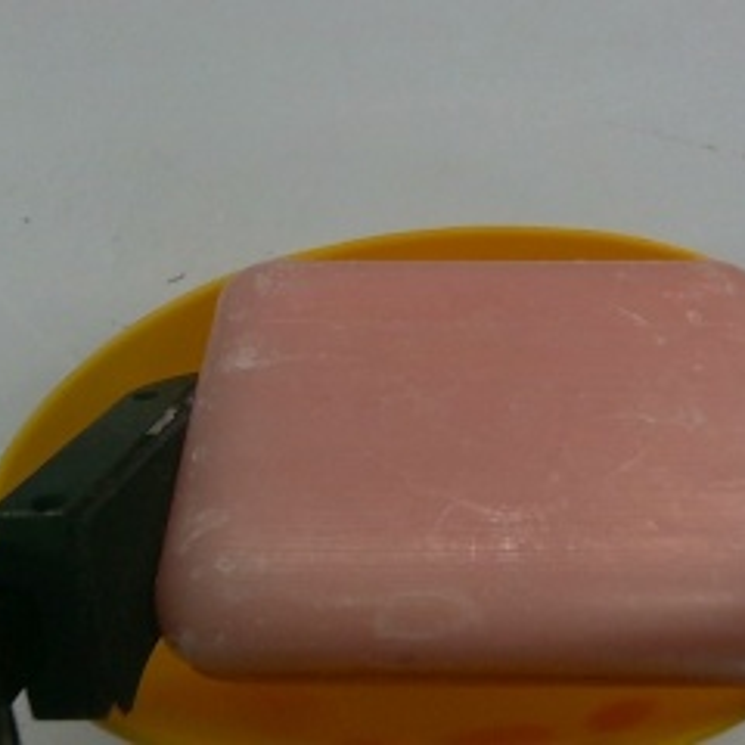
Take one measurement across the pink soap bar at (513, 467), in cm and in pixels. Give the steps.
Real size ≈ 4.7 cm
Endpoints: (513, 262), (513, 675)
Apparent size = 675 - 262 = 413 px
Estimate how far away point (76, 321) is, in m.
0.161
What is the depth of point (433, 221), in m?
0.175
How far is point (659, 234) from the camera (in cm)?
17.6
